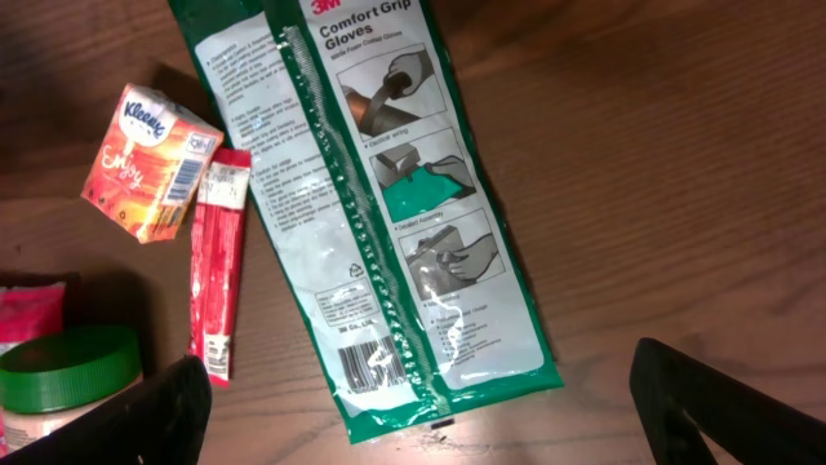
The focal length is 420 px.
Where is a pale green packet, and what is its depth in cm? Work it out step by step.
Position in the image: (385, 226)
Opposite edges: (269, 233), (474, 148)
Size in the image = √((474 − 269)² + (233 − 148)²) = 222 px
Real size ≈ 12.9 cm
Distance = focal length × real size / size in the image = 420 × 12.9 / 222 = 24.4 cm
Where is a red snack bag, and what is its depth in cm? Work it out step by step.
Position in the image: (222, 193)
Opposite edges: (192, 264), (239, 269)
Size in the image = √((239 − 192)² + (269 − 264)²) = 47 px
Real size ≈ 2.7 cm
Distance = focal length × real size / size in the image = 420 × 2.7 / 47 = 24.1 cm
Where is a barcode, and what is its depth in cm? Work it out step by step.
Position in the image: (371, 362)
Opposite edges: (366, 343), (378, 388)
Size in the image = √((378 − 366)² + (388 − 343)²) = 47 px
Real size ≈ 3.0 cm
Distance = focal length × real size / size in the image = 420 × 3.0 / 47 = 26.8 cm
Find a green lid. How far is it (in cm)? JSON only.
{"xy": [67, 368], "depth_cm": 22.6}
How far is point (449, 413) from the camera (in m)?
0.258
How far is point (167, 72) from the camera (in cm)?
24.8
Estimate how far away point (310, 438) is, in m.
0.284
